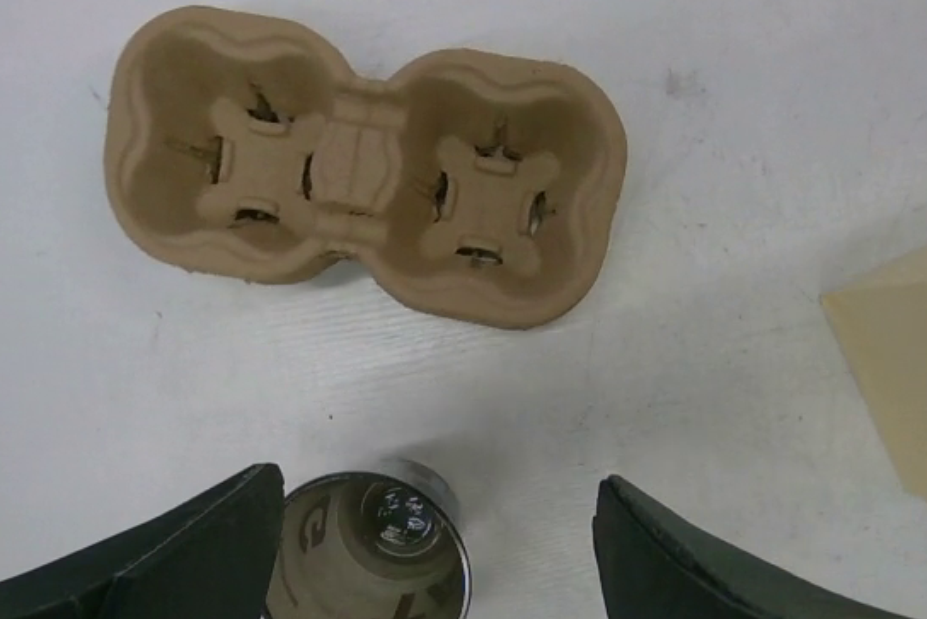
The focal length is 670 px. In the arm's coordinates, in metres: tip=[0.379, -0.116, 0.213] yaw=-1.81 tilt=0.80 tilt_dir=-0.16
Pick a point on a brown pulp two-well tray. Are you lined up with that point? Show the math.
Brown pulp two-well tray: at (464, 174)
Spot straight below the gripper: (488, 405)
Gap right in the picture: about -0.010 m
Gap up in the picture: about 0.110 m
Picture right, in the arm's axes = (cos(yaw), sin(yaw)) = (cos(-1.81), sin(-1.81)) = (-0.237, -0.972)
Picture up, in the arm's axes = (-sin(yaw), cos(yaw)) = (0.972, -0.237)
Move = gap right * picture right + gap up * picture up = -0.010 * (-0.237, -0.972) + 0.110 * (0.972, -0.237) = (0.109, -0.016) m
Target = tip + move = (0.379, -0.116) + (0.109, -0.016) = (0.488, -0.132) m
Distance to move = sqrt(0.109^2 + (-0.016)^2) = 0.110 m
Lined up (within 0.02 m)? 0.110 >= 0.02, so no
